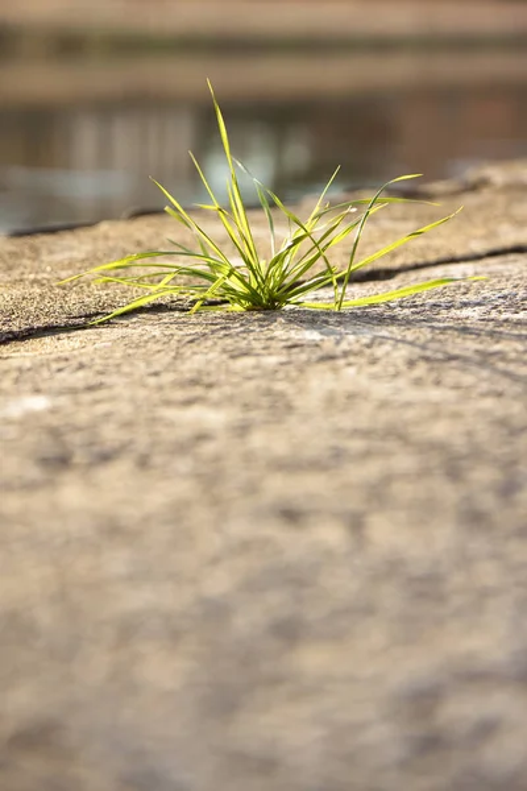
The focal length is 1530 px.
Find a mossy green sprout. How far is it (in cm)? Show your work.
Location: (249, 265)
Opposite edges: (63, 281), (455, 214)
Size in the image = √((455 - 63)² + (281 - 214)²) = 398 px
Real size ≈ 18.0 cm
Distance from the camera = focal length · real size / size in the image = 1530 · 18.0 / 398 = 69.2 cm
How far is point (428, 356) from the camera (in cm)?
57.8
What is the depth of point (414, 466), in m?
0.506
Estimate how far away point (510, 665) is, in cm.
43.9
